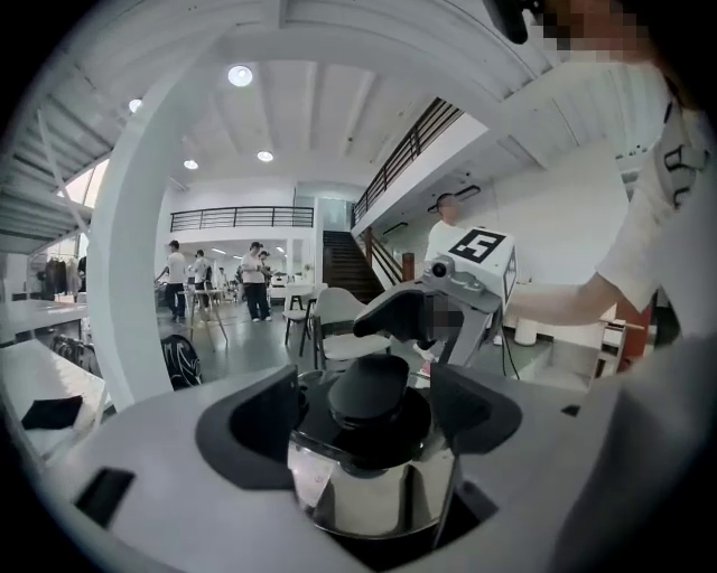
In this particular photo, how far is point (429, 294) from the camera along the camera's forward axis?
0.185m

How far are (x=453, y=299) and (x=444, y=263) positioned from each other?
0.041 m

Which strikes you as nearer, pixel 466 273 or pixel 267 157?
pixel 466 273

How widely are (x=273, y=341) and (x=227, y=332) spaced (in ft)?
3.324

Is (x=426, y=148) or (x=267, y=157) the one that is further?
(x=267, y=157)

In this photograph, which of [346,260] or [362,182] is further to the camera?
[362,182]

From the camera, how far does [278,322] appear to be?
9.953ft

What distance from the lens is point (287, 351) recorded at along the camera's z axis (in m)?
1.814

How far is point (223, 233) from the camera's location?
4565 mm

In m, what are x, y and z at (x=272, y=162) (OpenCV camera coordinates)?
(-3.259, -4.453, 4.921)

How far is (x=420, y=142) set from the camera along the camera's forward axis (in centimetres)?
233.3

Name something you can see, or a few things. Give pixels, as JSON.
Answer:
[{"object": "lid", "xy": [374, 480]}]

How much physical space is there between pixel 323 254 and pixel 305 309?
32.12 inches

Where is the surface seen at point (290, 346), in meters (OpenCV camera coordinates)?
(-0.911, 0.780, 1.979)

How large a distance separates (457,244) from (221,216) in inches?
276.25

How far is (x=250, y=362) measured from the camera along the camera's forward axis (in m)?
1.531

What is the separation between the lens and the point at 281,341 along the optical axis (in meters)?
2.114

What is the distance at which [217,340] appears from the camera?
194.8 centimetres
